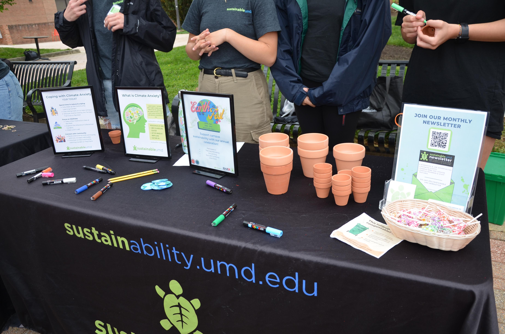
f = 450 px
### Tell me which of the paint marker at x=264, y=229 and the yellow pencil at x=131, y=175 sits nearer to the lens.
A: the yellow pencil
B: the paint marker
B: the paint marker

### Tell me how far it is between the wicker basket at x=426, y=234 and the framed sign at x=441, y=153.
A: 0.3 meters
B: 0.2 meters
A: 0.3 meters

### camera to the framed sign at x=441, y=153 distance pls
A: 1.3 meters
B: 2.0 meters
A: 1.3 meters

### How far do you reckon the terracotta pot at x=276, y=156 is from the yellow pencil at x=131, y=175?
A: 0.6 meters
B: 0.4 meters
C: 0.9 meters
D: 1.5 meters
A: 0.6 meters

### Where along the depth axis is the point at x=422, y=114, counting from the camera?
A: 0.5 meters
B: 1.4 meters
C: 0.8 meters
B: 1.4 meters

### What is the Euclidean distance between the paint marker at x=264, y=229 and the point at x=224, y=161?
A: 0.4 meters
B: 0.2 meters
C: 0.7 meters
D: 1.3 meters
A: 0.4 meters

